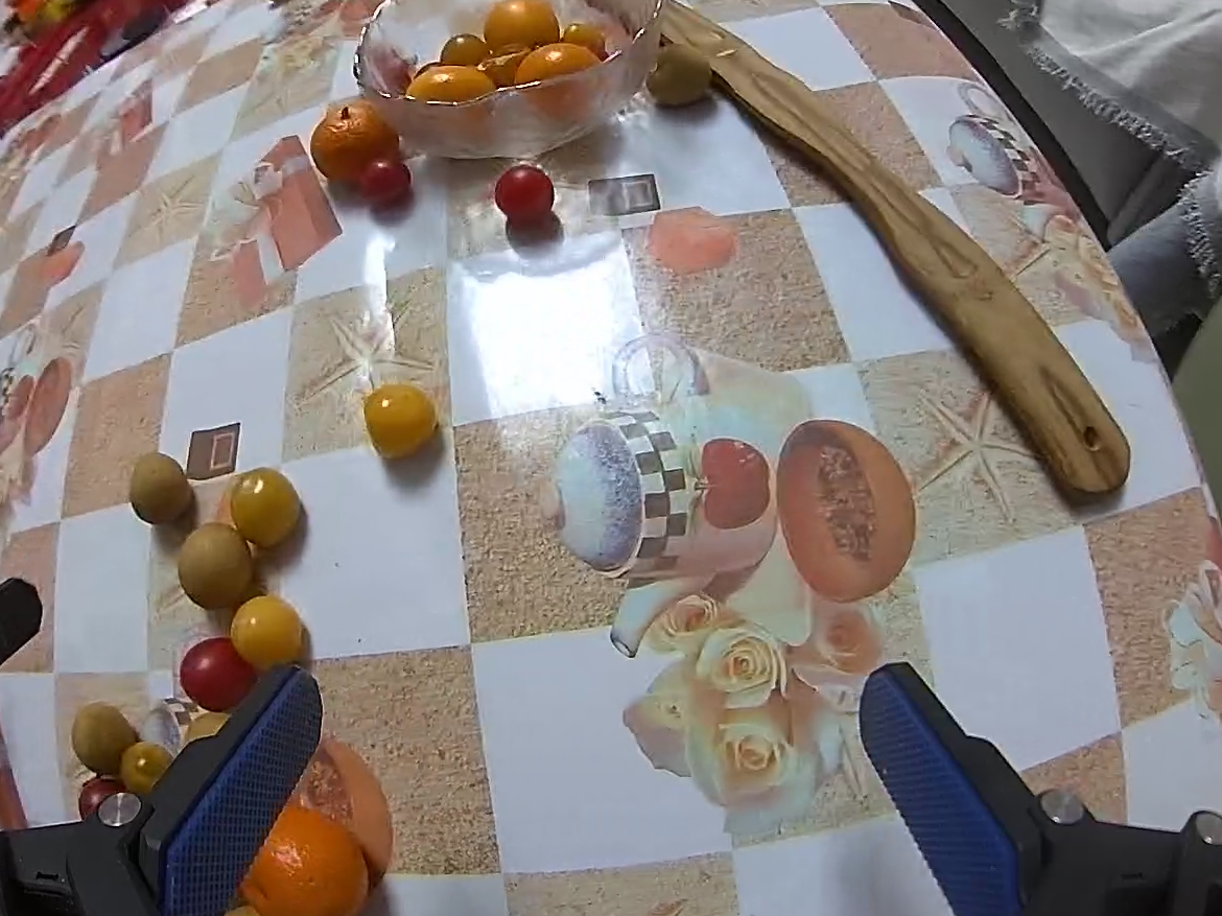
Query: Would the left arm have the shorter reach to the red cherry tomato @ (385, 183), if arms stood at the photo's left and right edges? Format: JSON
Result: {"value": "yes"}
Query: If the image were mistakenly rotated 180 degrees, which side of centre would the yellow cherry tomato @ (401, 420) land on, left or right? Format: JSON
Result: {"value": "right"}
Query: Pulling the red cherry tomato @ (385, 183) to centre it in the picture: is the leading edge its right or left side? Format: JSON
Result: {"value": "right"}
Query: Suppose the image is mirrored top-to-bottom; is the yellow cherry tomato @ (401, 420) then positioned lower in it than the mandarin @ (351, 141)? Format: JSON
Result: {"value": "no"}
Query: With pixel rows counted downward from the top edge, which has the smaller row number, the yellow cherry tomato @ (401, 420) or the red cherry tomato @ (385, 183)? Format: JSON
Result: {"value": "the red cherry tomato"}
